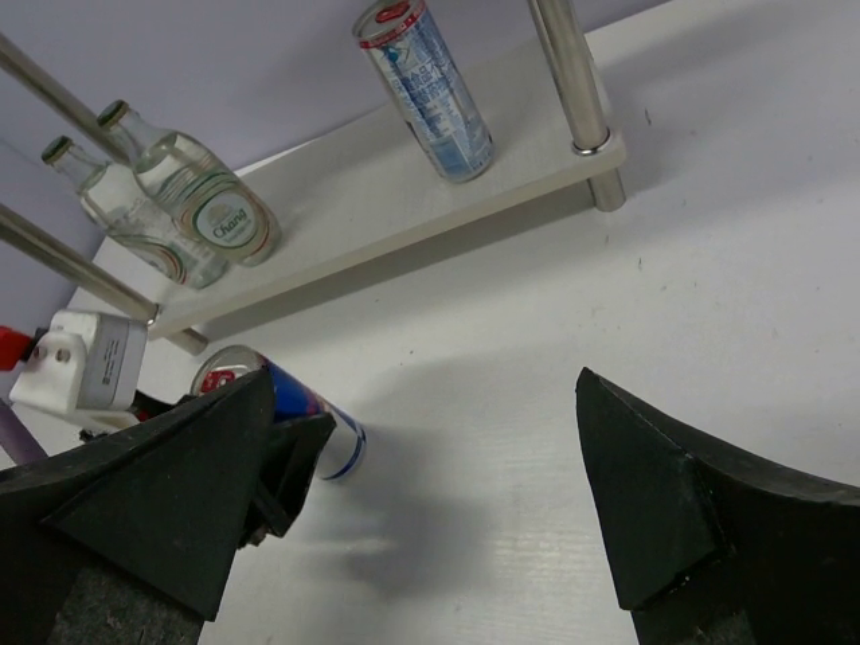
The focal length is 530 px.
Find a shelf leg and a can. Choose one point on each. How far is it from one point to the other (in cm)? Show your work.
Shelf leg: at (562, 39), depth ~ 31.5 cm
Can: at (398, 34), depth ~ 33.1 cm
Offset in the image plane ~ 10.0 cm
Depth offset = 33.1 - 31.5 = 1.6 cm
Distance = sqrt(offset in the image plane**2 + depth offset**2) = sqrt(10.0**2 + 1.6**2) = 10.1 cm
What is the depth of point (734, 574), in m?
0.068
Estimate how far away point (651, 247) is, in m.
0.392
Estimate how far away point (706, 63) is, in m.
0.466
